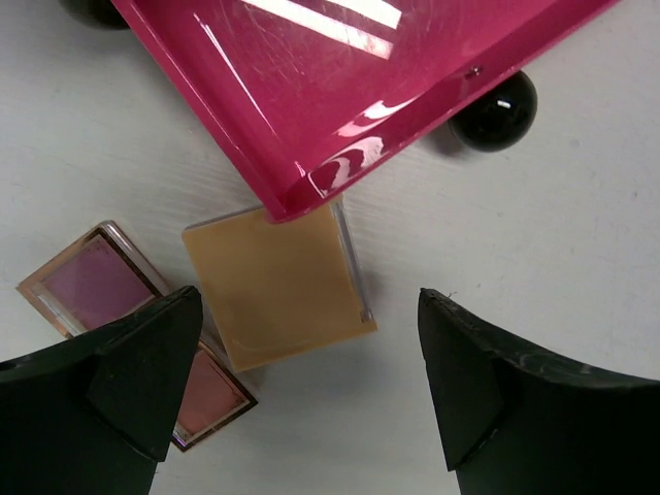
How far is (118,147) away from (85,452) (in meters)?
0.120

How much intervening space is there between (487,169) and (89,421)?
16.8 cm

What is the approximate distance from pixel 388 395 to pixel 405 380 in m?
0.012

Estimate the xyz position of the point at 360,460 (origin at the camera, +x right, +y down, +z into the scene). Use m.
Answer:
(0.020, 0.110, 0.211)

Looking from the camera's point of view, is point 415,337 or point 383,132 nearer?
point 383,132

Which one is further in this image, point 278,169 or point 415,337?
point 415,337

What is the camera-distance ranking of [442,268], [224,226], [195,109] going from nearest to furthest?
[195,109] → [224,226] → [442,268]

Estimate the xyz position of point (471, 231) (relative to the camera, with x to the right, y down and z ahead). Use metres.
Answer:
(0.068, -0.009, 0.183)

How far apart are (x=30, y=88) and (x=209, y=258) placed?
0.093 metres

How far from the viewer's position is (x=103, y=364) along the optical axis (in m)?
0.084

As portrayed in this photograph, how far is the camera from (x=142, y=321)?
0.348 ft

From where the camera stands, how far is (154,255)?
0.172 metres

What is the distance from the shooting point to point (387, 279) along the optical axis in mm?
186

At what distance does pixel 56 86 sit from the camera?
152mm

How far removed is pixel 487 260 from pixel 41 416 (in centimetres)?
17.5

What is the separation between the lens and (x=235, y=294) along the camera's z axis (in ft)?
0.567

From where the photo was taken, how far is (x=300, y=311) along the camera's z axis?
0.581ft

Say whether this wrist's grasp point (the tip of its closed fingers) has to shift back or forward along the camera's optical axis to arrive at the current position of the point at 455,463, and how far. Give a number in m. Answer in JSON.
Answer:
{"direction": "back", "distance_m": 0.044}

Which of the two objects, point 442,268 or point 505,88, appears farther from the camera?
point 442,268

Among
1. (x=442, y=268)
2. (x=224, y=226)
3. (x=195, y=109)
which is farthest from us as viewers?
(x=442, y=268)

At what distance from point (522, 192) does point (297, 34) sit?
0.117m

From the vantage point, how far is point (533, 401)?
66mm

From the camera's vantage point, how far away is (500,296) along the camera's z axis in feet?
0.635

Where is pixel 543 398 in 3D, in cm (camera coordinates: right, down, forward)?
(3.5, 2.3, 6.3)

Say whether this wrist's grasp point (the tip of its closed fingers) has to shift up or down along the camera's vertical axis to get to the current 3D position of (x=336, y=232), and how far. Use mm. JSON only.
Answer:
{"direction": "up", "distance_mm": 25}

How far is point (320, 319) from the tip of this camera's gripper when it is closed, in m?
0.032

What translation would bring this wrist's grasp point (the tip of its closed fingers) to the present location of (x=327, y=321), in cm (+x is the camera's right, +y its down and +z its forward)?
(0.8, 1.4, 2.9)
